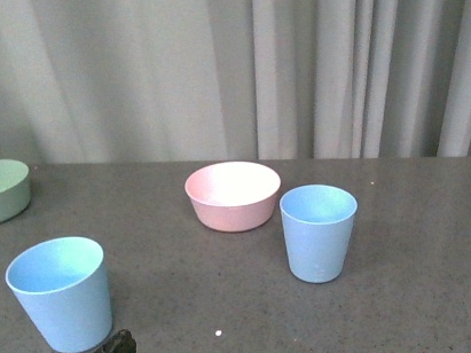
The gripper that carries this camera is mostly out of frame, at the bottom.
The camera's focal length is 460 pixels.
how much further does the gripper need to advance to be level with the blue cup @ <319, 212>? 36.4cm
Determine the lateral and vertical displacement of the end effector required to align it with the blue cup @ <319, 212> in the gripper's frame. right: 2.8cm, down: 15.3cm
